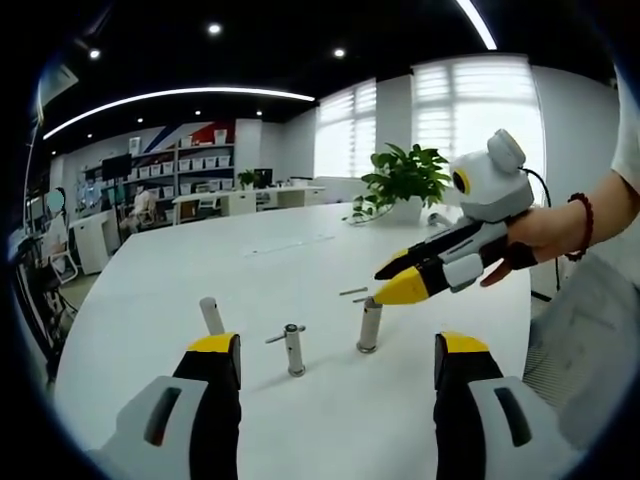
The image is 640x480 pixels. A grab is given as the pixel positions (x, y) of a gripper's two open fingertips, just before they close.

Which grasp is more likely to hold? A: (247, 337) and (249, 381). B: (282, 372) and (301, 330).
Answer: B

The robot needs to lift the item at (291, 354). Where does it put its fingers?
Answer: [[259, 364], [317, 339]]

